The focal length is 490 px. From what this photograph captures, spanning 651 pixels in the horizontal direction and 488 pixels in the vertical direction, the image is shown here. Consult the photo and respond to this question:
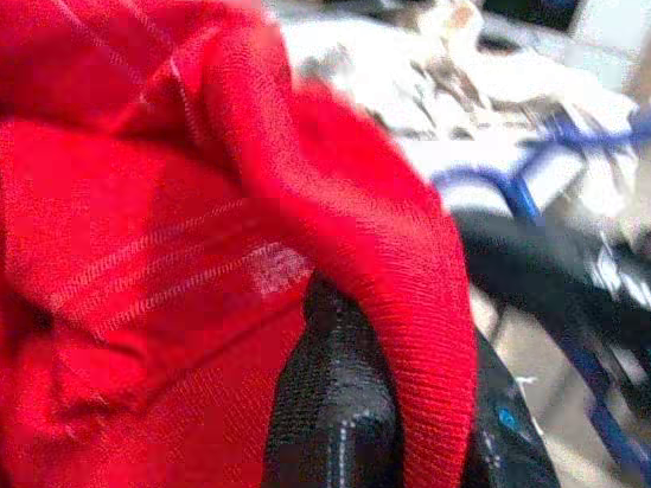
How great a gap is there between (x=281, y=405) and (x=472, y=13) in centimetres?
68.4

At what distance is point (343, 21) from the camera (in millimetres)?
1041

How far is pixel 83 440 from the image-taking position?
110mm

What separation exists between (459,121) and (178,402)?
60.2 centimetres

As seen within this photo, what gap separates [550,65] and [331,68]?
0.33 m

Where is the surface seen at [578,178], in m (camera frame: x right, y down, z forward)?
(0.340, -0.088, 0.634)

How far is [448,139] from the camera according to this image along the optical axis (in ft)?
2.04

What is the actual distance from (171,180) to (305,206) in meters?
0.07

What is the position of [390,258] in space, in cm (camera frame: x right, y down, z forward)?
(0.9, 0.2, 6.4)

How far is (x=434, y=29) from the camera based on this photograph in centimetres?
61.7

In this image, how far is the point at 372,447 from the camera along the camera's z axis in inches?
2.13

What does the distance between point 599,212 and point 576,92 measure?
0.16m

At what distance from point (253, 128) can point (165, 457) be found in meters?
0.07

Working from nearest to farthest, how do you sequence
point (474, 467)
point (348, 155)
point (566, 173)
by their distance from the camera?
point (474, 467)
point (348, 155)
point (566, 173)

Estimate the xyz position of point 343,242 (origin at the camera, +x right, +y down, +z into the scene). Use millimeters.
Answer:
(3, 0, 68)

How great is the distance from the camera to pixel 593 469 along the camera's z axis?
979 millimetres

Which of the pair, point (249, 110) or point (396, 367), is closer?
point (396, 367)

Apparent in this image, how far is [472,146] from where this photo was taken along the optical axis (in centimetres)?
61.1

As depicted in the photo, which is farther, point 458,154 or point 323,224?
point 458,154

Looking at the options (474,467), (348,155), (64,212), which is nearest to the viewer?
(474,467)

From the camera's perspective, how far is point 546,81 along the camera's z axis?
632 mm

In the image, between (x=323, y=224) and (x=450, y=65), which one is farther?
(x=450, y=65)

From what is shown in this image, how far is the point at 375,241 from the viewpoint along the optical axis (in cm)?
6.6
